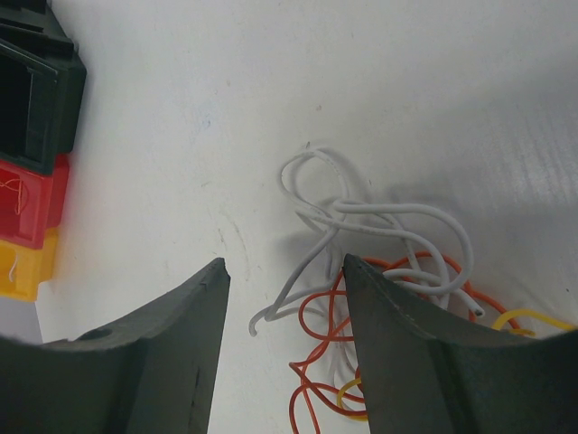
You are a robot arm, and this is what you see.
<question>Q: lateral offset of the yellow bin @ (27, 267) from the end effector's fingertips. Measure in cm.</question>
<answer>Left 33.2 cm.</answer>
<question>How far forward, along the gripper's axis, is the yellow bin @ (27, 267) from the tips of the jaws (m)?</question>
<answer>0.156 m.</answer>
